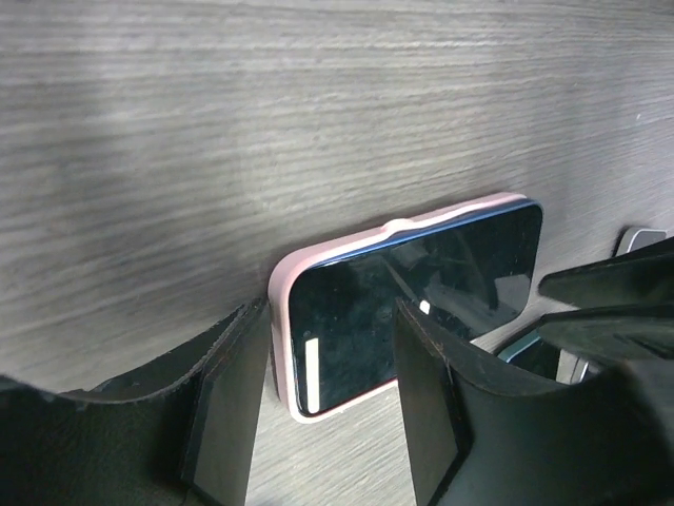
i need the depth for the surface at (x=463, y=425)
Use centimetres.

around 6.9 cm

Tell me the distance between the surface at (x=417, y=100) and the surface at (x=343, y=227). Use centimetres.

around 6.0 cm

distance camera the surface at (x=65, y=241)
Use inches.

around 4.4 in

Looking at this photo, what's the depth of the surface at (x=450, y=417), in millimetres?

around 75 mm

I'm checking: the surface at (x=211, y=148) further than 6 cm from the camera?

yes

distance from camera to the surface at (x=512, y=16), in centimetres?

around 18.4 cm

